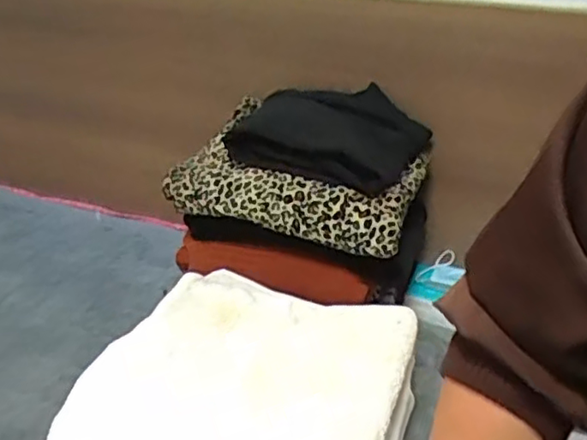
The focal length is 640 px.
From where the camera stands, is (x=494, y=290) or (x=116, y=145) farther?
(x=116, y=145)

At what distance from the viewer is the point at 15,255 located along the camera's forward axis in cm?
109.4

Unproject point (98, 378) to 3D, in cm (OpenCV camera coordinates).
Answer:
(-19.2, 15.7, 62.2)

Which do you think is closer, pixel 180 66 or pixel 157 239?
pixel 180 66

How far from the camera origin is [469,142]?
92.9 cm

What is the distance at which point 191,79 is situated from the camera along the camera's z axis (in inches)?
40.29

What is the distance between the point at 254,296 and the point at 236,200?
122 mm

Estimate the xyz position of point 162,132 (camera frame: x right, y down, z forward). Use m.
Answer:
(-0.248, -0.166, 1.193)

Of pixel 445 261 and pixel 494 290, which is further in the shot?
pixel 445 261

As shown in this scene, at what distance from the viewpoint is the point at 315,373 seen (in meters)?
0.664

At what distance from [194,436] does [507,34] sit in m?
0.673

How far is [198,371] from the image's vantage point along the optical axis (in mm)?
651

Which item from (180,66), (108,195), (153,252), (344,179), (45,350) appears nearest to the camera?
(344,179)

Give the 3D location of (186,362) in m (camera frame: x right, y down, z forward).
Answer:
(-0.112, 0.149, 0.658)

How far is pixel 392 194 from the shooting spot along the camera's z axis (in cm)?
79.2

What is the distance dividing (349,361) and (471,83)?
456mm

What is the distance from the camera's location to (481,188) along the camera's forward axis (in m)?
0.946

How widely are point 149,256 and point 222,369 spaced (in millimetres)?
508

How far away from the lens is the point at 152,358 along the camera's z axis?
655 mm

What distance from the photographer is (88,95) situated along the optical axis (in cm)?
109.7

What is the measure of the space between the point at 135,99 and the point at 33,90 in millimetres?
171

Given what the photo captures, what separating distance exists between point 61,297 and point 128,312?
0.389 feet

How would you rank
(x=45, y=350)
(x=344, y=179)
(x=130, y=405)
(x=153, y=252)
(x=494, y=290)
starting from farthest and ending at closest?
(x=153, y=252) > (x=45, y=350) > (x=344, y=179) > (x=130, y=405) > (x=494, y=290)
